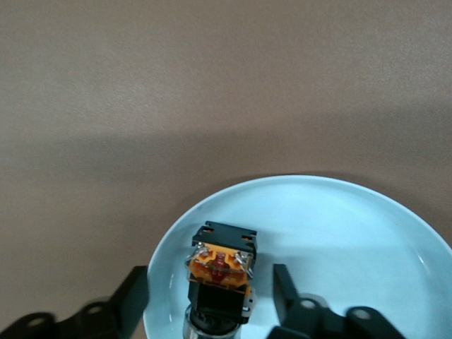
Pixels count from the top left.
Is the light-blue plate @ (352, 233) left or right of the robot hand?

For the light-blue plate @ (352, 233), it's right.

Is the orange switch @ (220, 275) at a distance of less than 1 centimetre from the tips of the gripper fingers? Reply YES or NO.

NO

